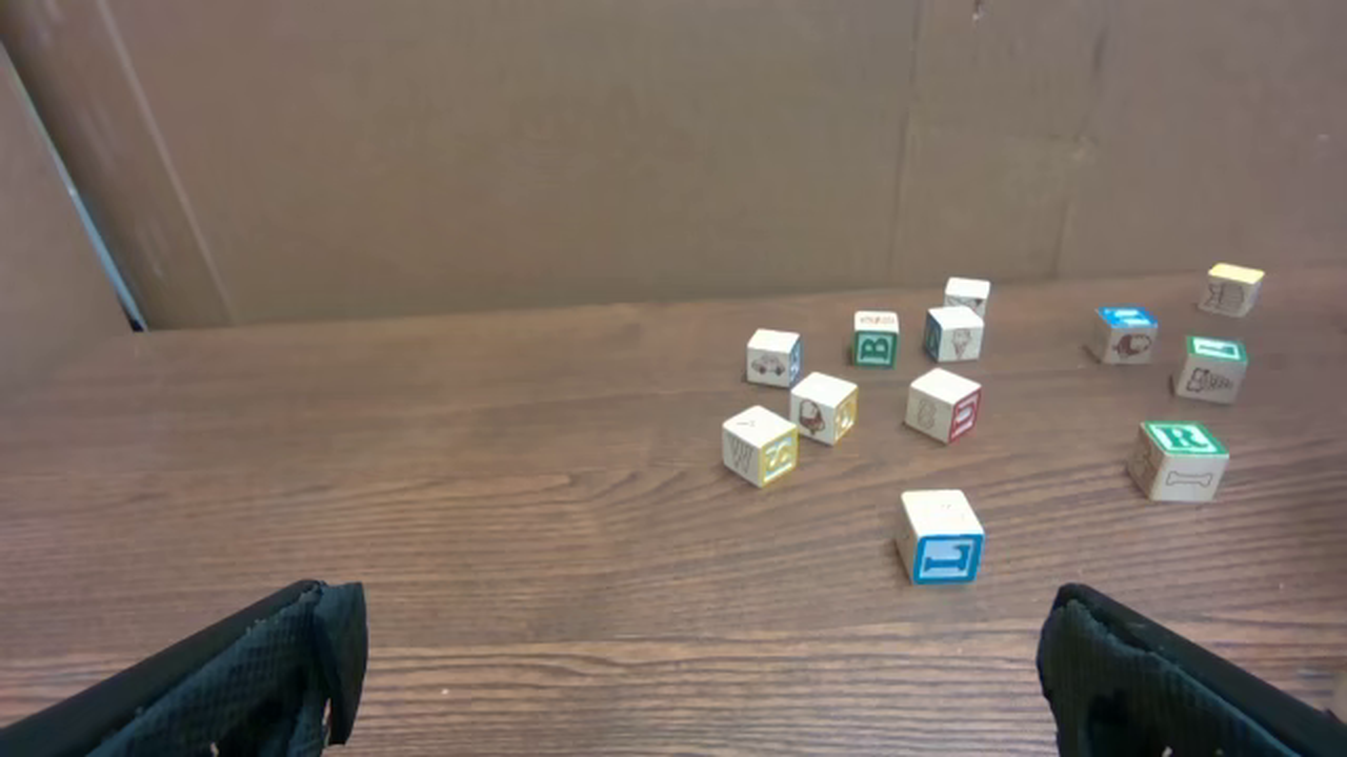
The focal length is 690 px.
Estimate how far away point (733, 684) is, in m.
0.28
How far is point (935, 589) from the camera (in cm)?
31.3
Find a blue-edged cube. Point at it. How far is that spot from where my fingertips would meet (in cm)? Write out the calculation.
Where the fingertips would meet: pixel (669, 622), depth ~ 9.5 cm
Blue-edged cube: pixel (1124, 324), depth ~ 46.4 cm
Ahead = object depth - fingertip depth = 46.4 - 9.5 = 36.9 cm
Right of the fingertips ~ 30.8 cm
Down from the fingertips ~ -7.2 cm
Straight-line distance = sqrt(ahead**2 + right**2 + down**2) = sqrt(36.9**2 + 30.8**2 + (-7.2)**2) = 48.6 cm
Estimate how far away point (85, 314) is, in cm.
64.8
